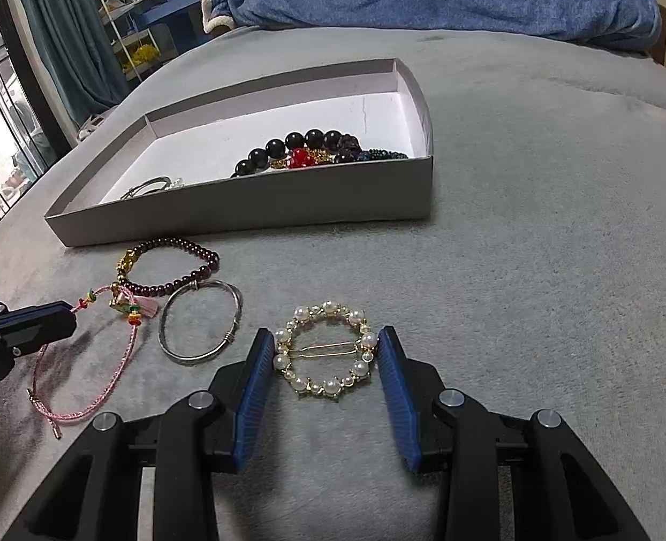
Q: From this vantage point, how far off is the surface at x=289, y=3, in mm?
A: Approximately 739 mm
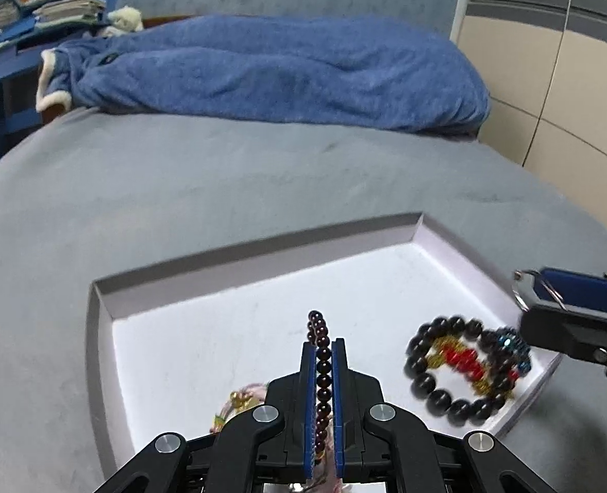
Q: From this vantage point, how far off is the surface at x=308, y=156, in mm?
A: Approximately 514 mm
